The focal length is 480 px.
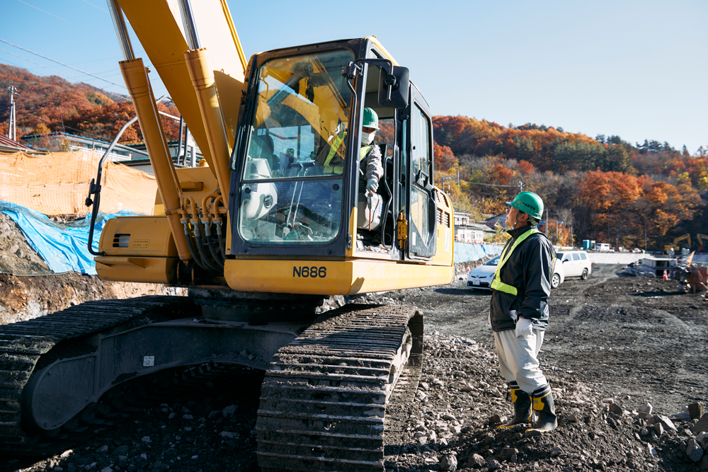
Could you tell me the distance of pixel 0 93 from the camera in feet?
116

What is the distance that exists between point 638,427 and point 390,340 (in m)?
2.05

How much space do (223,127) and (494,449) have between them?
3005mm

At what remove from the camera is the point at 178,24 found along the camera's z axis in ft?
11.1

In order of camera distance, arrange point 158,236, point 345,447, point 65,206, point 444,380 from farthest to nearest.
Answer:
1. point 65,206
2. point 444,380
3. point 158,236
4. point 345,447

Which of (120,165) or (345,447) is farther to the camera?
(120,165)

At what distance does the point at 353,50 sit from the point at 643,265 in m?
26.6

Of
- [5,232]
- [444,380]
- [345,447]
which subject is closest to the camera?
[345,447]

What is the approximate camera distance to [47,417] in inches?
129

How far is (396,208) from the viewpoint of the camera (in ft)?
12.3

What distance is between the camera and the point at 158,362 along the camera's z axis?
157 inches

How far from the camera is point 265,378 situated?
2.78 meters

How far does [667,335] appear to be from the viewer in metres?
8.92

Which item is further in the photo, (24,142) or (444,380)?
(24,142)

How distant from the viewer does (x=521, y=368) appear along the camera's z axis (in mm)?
3467

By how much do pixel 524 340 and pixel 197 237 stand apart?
262cm

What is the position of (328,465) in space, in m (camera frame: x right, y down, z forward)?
(-0.13, 1.23, 2.55)

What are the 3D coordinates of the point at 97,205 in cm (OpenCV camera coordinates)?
(-229, -27, 425)

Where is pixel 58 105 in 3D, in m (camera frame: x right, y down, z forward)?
(-22.78, -10.04, 36.66)

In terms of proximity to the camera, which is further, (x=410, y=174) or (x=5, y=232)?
(x=5, y=232)

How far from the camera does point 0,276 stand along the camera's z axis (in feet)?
24.2

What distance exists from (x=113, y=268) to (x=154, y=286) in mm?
6024

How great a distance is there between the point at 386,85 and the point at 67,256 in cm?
782
